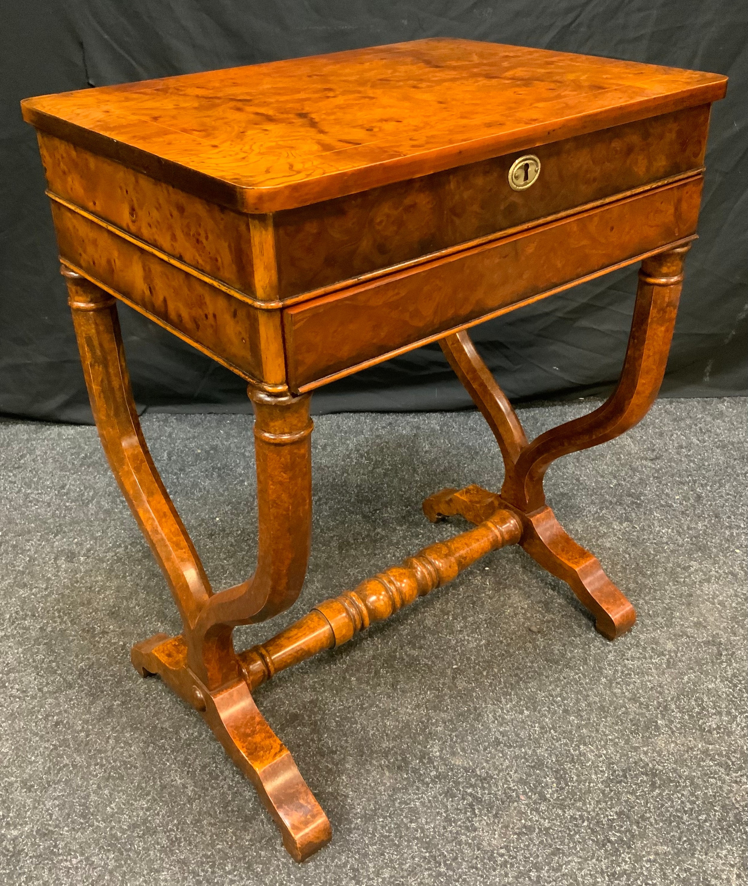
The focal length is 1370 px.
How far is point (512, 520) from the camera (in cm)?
194.6
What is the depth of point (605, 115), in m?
1.41
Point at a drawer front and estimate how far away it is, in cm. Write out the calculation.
Pixel: (479, 201)
Opposite edges: (280, 258), (705, 134)
Span in pixels = sqrt((705 - 280)^2 + (258 - 134)^2) = 443 px
Actual span: about 44.0 cm
Depth = focal length * actual span / span in pixels = 1370 * 44.0 / 443 = 136.1 cm
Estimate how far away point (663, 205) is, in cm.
156.3
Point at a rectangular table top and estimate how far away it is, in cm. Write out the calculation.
Pixel: (357, 118)
Opposite edges: (33, 123), (724, 86)
Span in pixels = sqrt((724 - 33)^2 + (123 - 86)^2) = 692 px
Actual span: about 72.2 cm
Depth = focal length * actual span / span in pixels = 1370 * 72.2 / 692 = 142.9 cm
